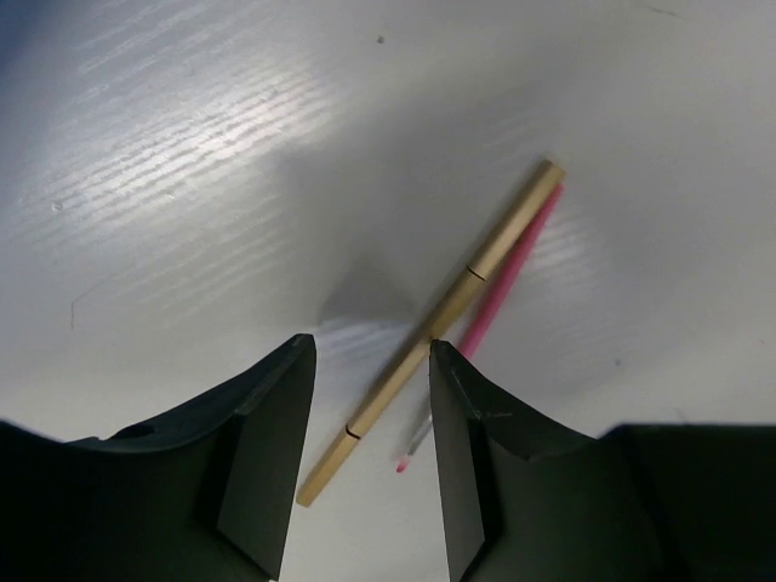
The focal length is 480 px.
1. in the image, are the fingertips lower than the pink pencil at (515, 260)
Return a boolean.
True.
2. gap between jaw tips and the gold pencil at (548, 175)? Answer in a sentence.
From the end effector fingertips to the gold pencil at (548, 175) it is 7.6 cm.
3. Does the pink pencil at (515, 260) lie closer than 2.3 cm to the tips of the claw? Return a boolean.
false
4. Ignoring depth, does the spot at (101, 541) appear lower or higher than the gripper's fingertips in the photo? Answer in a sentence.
The spot at (101, 541) is lower in the photo.
